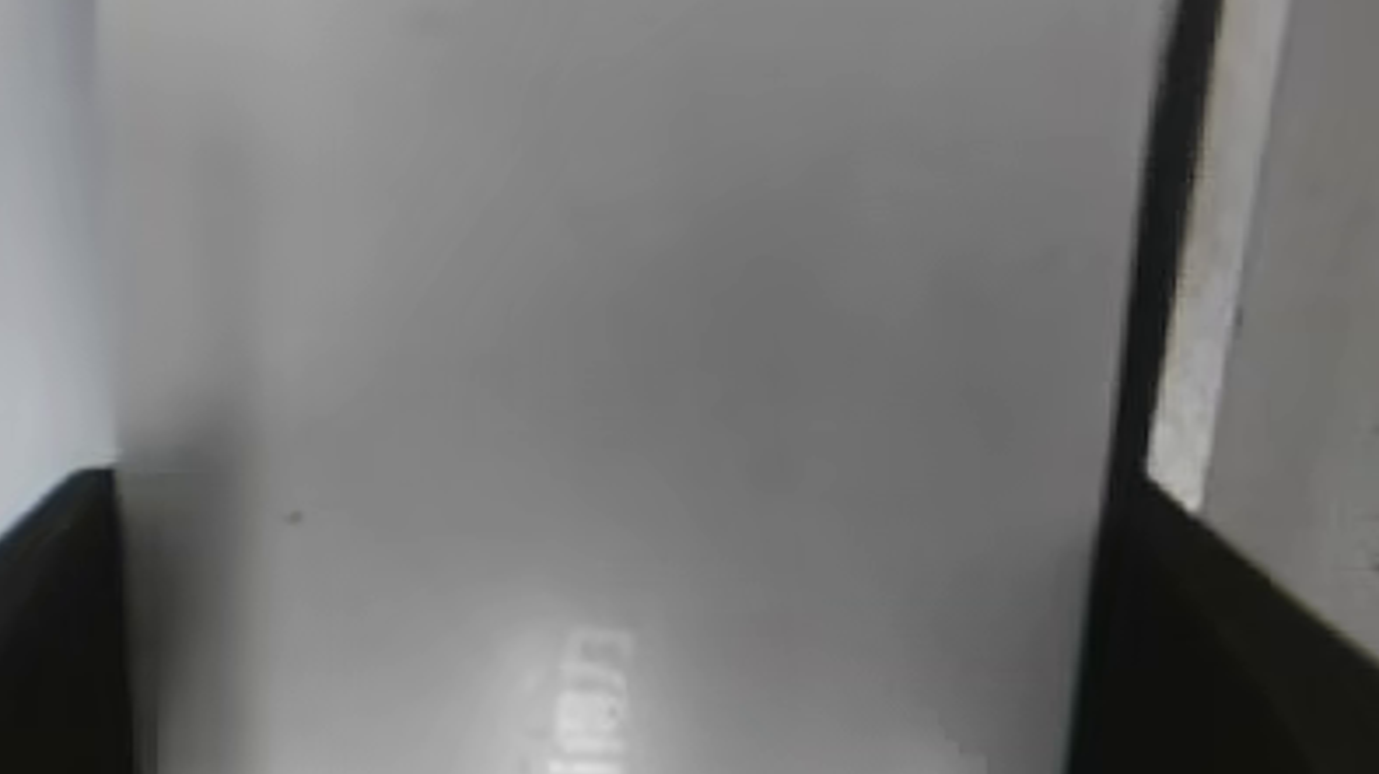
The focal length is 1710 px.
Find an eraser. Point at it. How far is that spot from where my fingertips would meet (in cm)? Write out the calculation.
Where the fingertips would meet: at (589, 574), depth ≈ 12.1 cm
Eraser: at (600, 134), depth ≈ 9.8 cm
Forward = object depth - fingertip depth = 9.8 - 12.1 = -2.3 cm
Right of the fingertips ≈ 0.1 cm
Down from the fingertips ≈ -3.0 cm
Distance = √(forward² + right² + down²) = √((-2.3)² + 0.1² + (-3.0)²) = 3.8 cm
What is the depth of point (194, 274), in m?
0.102
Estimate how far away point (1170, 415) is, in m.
0.145
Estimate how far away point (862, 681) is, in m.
0.106
